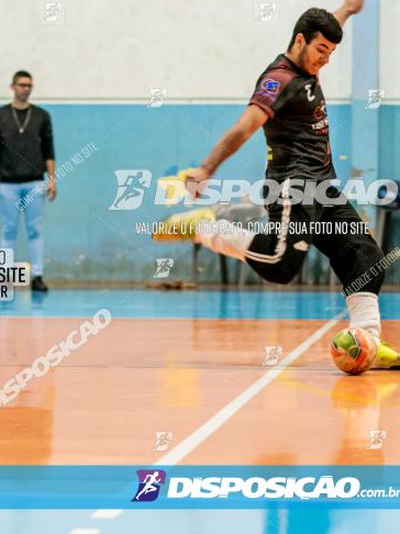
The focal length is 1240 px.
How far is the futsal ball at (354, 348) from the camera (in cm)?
778.1
